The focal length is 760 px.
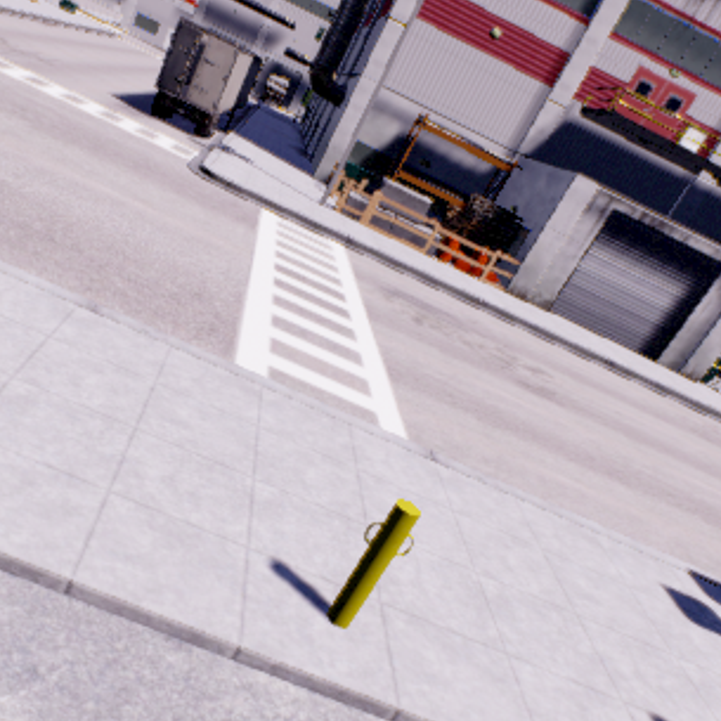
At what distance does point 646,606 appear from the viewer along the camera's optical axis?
9.70m

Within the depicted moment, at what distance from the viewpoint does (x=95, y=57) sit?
4437 centimetres

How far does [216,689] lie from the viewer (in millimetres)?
4980

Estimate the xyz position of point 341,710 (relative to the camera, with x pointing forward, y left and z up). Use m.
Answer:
(5.45, 0.16, -2.58)

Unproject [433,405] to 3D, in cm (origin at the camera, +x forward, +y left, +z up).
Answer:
(1391, -121, -84)

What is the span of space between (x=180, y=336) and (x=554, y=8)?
30.6m

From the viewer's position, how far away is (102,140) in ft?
71.6

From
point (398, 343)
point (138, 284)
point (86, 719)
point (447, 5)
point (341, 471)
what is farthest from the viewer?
point (447, 5)

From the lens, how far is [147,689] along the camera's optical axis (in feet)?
15.3

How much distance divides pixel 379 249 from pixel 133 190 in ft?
32.5

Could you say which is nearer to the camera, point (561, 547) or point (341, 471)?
point (341, 471)

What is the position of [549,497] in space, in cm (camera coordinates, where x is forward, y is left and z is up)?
(1246, -287, -220)

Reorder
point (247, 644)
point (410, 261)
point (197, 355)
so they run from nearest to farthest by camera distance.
point (247, 644) → point (197, 355) → point (410, 261)

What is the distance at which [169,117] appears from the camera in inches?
1327

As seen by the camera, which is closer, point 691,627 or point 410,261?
point 691,627

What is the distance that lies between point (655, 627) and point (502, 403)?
7.50m

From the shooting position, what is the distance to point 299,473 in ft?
26.9

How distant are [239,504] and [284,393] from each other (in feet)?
10.4

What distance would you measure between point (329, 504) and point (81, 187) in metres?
11.0

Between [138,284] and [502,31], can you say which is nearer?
[138,284]

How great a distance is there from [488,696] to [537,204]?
28.2 m

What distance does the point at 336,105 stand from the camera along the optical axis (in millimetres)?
40822

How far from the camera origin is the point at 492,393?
660 inches
